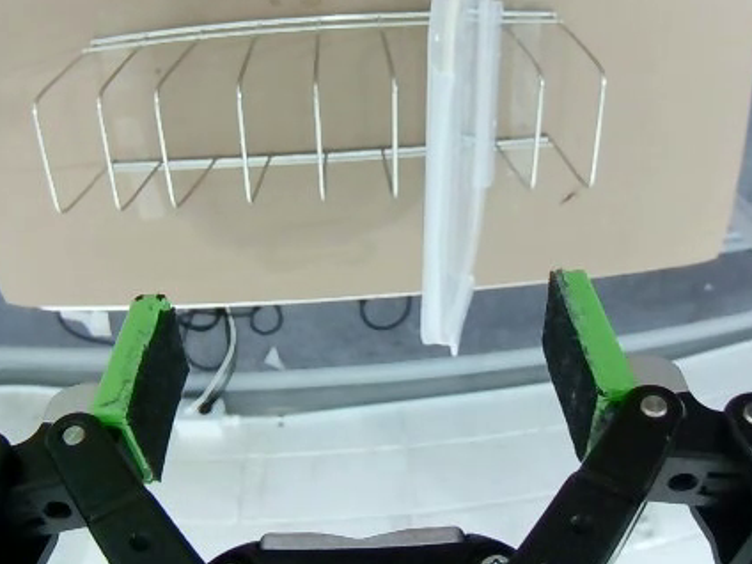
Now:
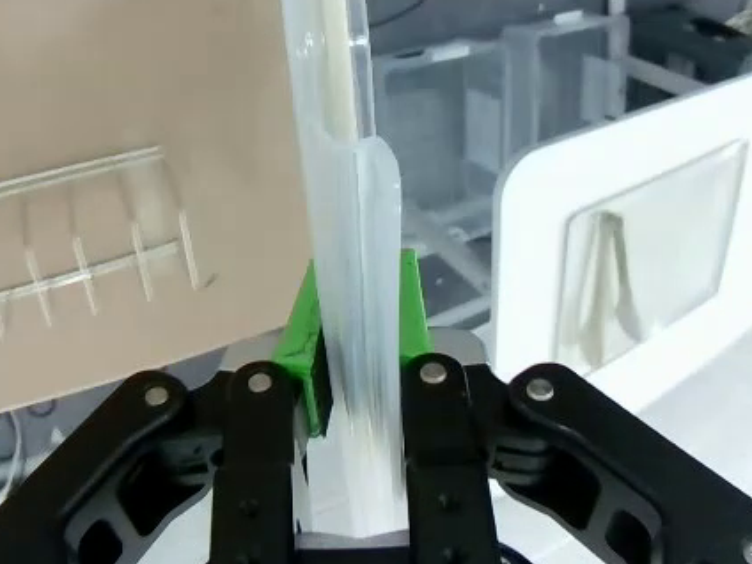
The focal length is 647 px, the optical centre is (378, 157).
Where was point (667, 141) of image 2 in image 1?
out of view
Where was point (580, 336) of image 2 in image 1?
out of view
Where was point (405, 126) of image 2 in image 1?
hidden
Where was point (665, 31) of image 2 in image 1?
out of view
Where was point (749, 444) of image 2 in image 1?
out of view
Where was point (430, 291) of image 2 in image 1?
[694, 295]
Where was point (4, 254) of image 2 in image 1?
[327, 107]
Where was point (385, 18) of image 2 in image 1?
out of view
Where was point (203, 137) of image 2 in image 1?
[606, 13]
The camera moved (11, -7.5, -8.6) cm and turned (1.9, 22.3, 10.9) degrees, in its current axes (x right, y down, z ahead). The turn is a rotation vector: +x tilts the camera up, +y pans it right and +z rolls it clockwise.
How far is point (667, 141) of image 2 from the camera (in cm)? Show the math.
Match in image 1: out of view, so can't triangulate
Depth ~ 80.4 cm
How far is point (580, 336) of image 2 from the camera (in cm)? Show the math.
Match in image 1: out of view, so can't triangulate
Depth ~ 85.7 cm
